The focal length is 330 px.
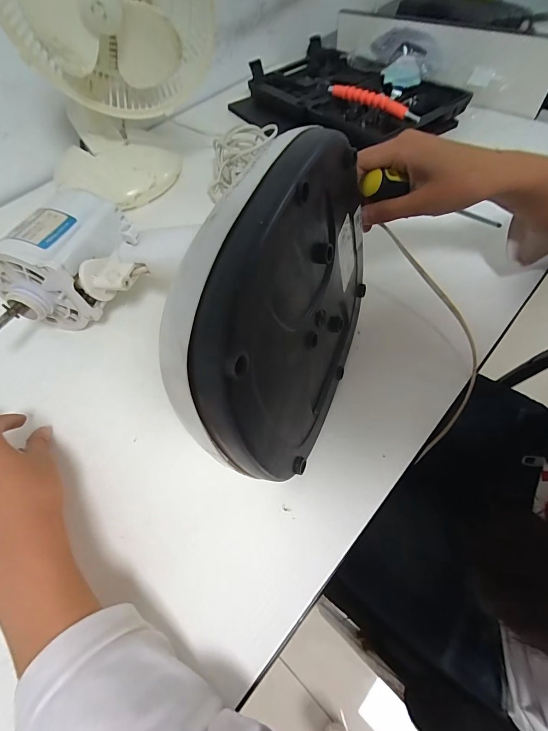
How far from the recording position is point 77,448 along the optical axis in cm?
30.2

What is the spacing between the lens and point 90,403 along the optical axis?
33.2cm

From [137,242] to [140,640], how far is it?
310mm

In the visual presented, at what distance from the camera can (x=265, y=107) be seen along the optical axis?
0.606 metres

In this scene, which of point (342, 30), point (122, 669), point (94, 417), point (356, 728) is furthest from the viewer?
point (356, 728)

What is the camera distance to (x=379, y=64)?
607 millimetres

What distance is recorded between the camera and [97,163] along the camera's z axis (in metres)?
0.484

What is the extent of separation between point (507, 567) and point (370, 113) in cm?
63.1

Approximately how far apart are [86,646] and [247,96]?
2.769ft

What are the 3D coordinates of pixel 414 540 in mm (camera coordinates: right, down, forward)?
(167, 208, 391)

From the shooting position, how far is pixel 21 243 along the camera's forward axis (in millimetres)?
307

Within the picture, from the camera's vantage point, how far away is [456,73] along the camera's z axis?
53.9cm

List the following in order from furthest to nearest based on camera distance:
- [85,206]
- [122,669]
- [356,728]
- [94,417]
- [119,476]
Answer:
[356,728], [85,206], [94,417], [119,476], [122,669]

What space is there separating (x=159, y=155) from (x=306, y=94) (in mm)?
305

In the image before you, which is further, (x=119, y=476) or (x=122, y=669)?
(x=119, y=476)

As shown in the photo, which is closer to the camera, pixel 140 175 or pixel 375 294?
pixel 375 294

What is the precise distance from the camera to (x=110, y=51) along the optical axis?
39.4cm

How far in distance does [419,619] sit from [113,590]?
1.123 ft

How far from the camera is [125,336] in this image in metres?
0.372

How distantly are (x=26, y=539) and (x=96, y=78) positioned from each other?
1.735 ft

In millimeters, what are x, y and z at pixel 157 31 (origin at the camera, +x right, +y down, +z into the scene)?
(-125, -359, 365)

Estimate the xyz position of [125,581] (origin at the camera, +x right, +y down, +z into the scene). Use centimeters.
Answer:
(-10.9, 15.8, 24.0)

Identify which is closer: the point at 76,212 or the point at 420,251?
the point at 76,212
